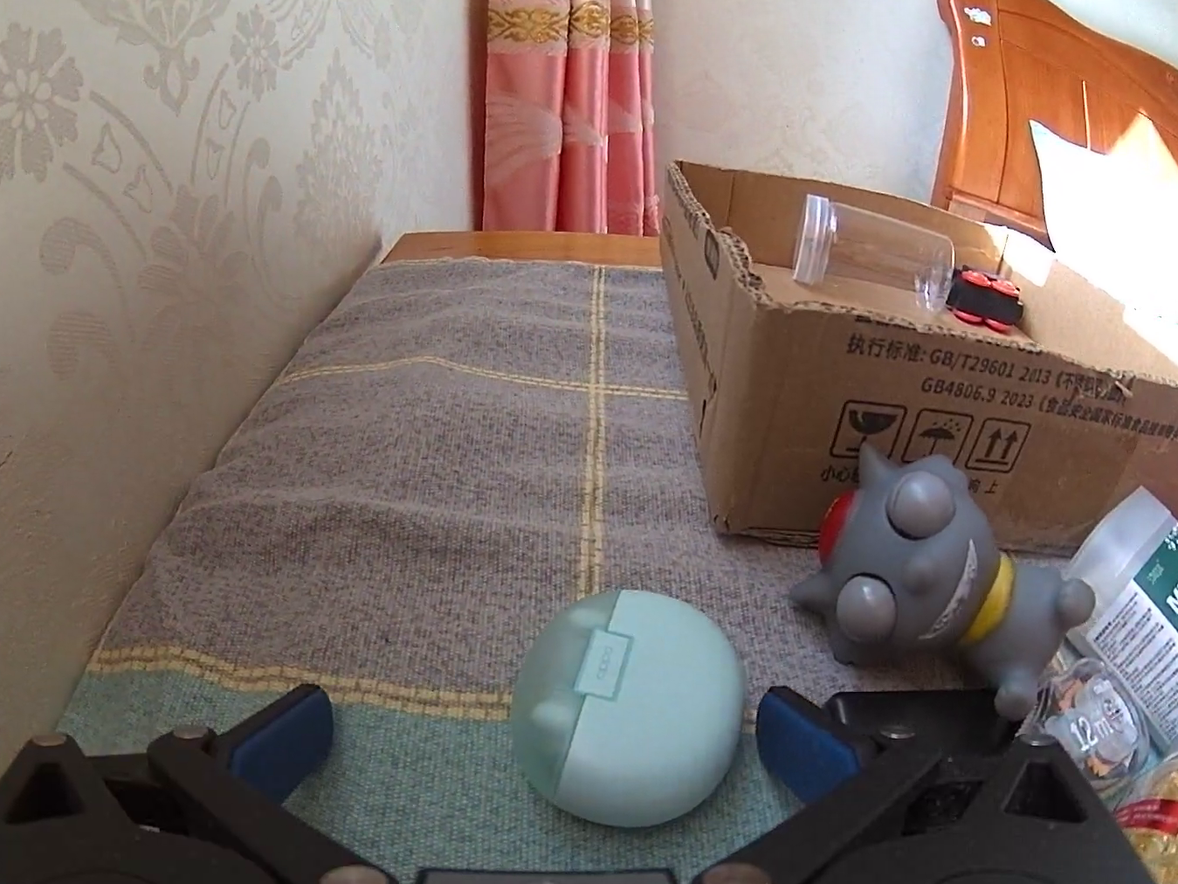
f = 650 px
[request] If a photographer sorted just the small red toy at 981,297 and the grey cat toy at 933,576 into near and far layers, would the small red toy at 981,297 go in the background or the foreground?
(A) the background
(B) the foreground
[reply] (A)
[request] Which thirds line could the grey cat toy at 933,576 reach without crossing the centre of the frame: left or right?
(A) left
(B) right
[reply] (B)
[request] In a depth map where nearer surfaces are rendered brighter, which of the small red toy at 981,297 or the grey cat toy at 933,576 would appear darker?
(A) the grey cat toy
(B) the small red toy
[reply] (B)
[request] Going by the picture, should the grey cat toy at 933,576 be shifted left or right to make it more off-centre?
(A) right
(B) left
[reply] (A)
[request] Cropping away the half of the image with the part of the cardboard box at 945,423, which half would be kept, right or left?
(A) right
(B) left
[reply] (B)
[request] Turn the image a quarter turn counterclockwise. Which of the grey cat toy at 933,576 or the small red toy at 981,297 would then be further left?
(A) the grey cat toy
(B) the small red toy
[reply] (B)
